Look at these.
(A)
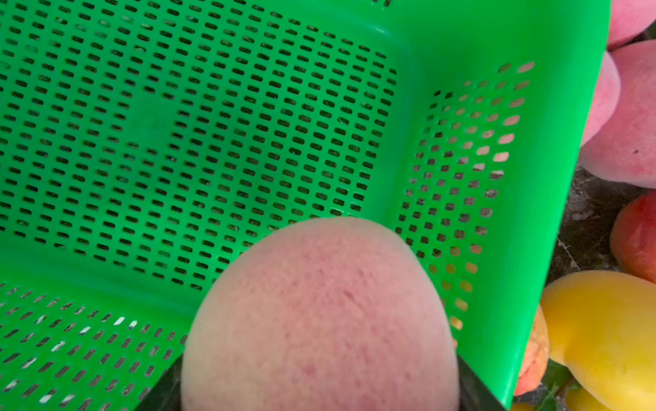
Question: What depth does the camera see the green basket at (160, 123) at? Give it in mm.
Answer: 185

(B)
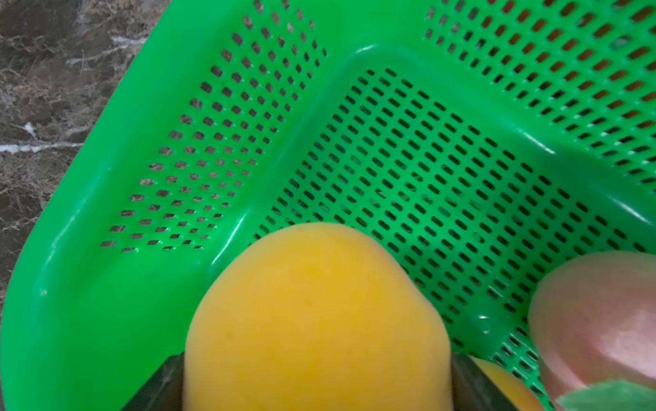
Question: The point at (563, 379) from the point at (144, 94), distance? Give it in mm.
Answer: 189

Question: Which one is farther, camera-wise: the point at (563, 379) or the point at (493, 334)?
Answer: point at (493, 334)

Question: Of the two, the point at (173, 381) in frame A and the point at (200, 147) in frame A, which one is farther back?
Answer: point at (200, 147) in frame A

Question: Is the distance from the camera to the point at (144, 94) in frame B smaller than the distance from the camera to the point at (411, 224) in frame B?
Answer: Yep.

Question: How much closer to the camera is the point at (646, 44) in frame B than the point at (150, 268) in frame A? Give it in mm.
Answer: 78

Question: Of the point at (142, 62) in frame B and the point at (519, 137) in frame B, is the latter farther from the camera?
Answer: Yep.

